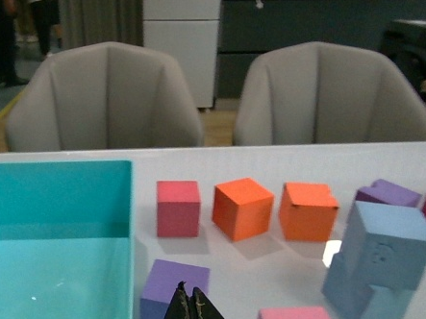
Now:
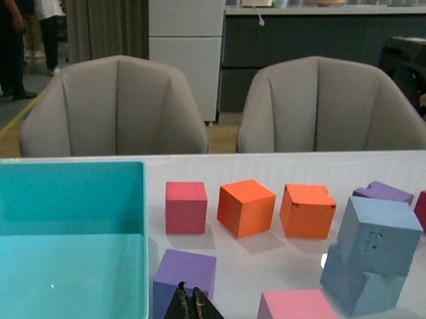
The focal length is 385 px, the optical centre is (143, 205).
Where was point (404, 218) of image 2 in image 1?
[415, 228]
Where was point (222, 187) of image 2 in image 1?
[217, 187]
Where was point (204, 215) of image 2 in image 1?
[197, 217]
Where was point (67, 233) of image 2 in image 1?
[52, 236]
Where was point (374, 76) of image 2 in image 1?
[377, 62]
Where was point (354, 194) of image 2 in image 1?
[358, 195]
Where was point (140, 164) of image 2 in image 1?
[129, 163]
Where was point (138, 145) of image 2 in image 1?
[130, 137]
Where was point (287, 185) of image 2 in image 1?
[286, 184]
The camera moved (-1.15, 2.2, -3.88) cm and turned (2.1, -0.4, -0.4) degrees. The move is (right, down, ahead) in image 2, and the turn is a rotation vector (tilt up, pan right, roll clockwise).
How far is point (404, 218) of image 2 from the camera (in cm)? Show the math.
Match in image 1: (415, 228)
Lens distortion: small
With the camera's turn undone = (415, 228) rotated by (-2.1, 0.4, 0.4) degrees = (420, 244)
Parallax in y = 244 - 218 = 26 px
Pixels from centre = 244 - 205 = 39 px
Depth = (focal length * move down - pixels from centre * move ahead) / parallax = (385 * 2.2 - 39 * (-3.88)) / 26 = (847 - (-151.32)) / 26 = 998.32 / 26 = 38.4 cm
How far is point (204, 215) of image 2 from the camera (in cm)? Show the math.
Match in image 1: (197, 217)
Lens distortion: small
With the camera's turn undone = (197, 217) rotated by (-2.1, 0.4, 0.4) degrees = (200, 232)
Parallax in y = 232 - 215 = 17 px
Pixels from centre = 232 - 205 = 27 px
Depth = (focal length * move down - pixels from centre * move ahead) / parallax = (385 * 2.2 - 27 * (-3.88)) / 17 = (847 - (-104.76)) / 17 = 951.76 / 17 = 56.0 cm
